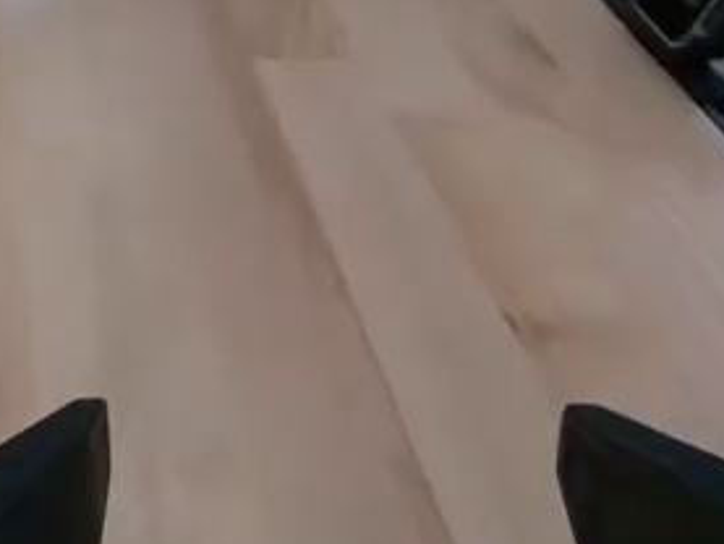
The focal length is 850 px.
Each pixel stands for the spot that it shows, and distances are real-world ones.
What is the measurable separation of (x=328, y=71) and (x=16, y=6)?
12.1 cm

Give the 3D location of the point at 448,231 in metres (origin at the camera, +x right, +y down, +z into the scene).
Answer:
(0.028, -0.013, 0.287)

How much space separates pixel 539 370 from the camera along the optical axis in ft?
0.84

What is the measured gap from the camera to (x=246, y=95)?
30.9cm

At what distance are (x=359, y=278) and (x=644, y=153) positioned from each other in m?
0.15

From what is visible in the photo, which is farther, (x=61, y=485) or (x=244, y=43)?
(x=244, y=43)

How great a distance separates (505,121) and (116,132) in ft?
0.50

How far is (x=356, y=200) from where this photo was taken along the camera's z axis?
286 mm

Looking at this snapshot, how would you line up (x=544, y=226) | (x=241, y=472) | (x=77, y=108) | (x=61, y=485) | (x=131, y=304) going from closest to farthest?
(x=61, y=485)
(x=241, y=472)
(x=131, y=304)
(x=77, y=108)
(x=544, y=226)

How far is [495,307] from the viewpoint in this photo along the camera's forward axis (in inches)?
10.54

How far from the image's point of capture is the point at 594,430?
103 millimetres

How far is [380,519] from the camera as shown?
20.6cm

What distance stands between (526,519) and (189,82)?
0.622 ft

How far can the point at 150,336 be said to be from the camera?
22.4 cm

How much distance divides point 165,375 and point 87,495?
13.1cm

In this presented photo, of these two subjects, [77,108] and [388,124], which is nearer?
[77,108]

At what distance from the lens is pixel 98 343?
0.712 feet

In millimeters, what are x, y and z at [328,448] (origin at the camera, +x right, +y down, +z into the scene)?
(-9, 45, 215)

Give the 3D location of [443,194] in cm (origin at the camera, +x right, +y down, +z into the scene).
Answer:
(2.7, -2.7, 30.0)

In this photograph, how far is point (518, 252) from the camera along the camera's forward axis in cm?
29.0

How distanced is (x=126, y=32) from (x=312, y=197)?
105 millimetres

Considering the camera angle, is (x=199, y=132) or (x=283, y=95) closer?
(x=199, y=132)

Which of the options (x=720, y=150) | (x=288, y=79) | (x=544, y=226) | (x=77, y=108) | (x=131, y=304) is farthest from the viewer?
(x=720, y=150)
